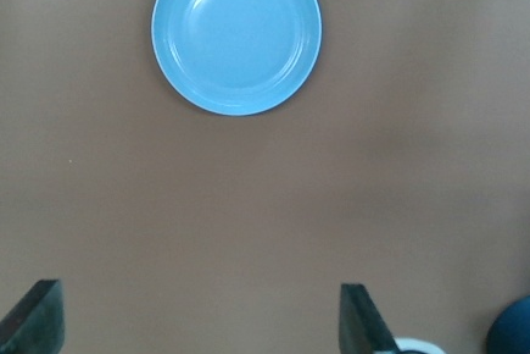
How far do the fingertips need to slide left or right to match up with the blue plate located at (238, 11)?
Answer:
right by 0.6in
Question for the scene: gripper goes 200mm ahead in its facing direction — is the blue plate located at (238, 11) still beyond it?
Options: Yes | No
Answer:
Yes
